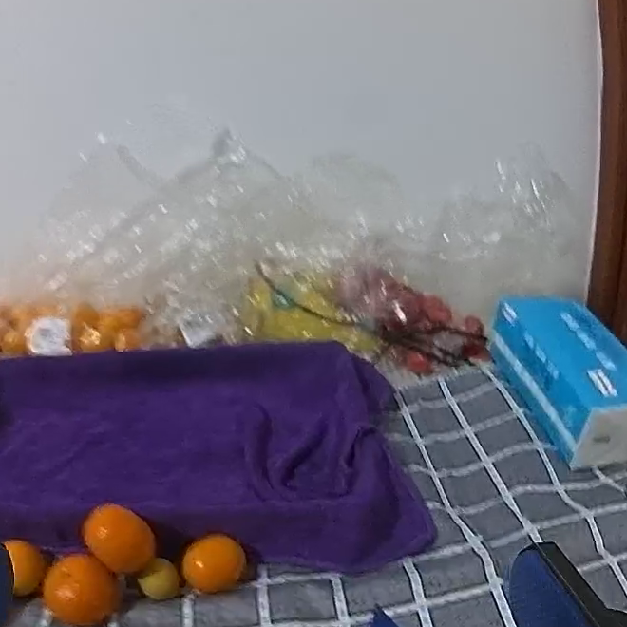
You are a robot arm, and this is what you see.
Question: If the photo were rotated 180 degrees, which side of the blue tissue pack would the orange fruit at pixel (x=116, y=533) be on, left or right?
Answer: right

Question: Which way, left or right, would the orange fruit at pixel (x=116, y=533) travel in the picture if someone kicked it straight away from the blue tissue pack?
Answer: left

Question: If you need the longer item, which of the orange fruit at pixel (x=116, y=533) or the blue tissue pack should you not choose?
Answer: the orange fruit

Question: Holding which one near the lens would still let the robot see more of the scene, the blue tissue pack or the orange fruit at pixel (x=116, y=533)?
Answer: the orange fruit

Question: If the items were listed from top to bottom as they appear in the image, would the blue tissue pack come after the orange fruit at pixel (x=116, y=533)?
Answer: no

